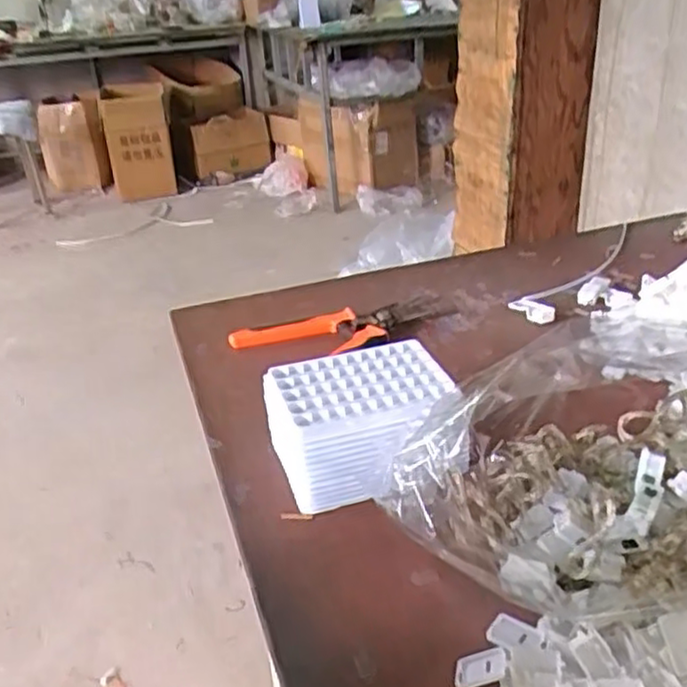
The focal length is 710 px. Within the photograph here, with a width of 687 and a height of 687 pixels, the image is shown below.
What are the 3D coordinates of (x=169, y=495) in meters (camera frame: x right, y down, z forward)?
(-0.407, 0.355, 1.666)

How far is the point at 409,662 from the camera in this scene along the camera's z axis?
15.56 inches

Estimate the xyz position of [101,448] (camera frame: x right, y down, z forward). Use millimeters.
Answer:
(-637, 276, 1879)

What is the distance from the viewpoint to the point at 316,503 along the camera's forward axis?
0.50 m

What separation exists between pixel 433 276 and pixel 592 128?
29.07 inches

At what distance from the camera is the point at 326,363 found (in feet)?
1.79

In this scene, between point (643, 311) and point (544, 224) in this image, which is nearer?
point (643, 311)

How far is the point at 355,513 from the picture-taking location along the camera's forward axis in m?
0.50

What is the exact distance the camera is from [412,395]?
51.2 centimetres

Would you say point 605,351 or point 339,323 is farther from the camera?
point 339,323

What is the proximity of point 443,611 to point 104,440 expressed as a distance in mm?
1646

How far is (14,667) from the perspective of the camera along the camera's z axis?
1162 mm

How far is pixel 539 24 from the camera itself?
1.33 meters

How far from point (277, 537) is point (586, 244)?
59.9cm

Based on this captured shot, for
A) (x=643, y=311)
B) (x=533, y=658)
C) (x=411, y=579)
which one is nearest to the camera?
(x=533, y=658)

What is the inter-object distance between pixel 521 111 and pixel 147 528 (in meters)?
1.18

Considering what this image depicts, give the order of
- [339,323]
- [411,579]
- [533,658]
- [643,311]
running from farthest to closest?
[339,323] > [643,311] > [411,579] > [533,658]

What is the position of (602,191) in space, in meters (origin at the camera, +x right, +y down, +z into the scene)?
(0.527, -0.310, 1.451)

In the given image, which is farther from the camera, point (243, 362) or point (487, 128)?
point (487, 128)

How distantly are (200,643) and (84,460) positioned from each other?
71.8 cm

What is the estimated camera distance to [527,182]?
4.846 feet

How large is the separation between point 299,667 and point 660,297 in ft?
1.46

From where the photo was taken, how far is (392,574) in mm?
449
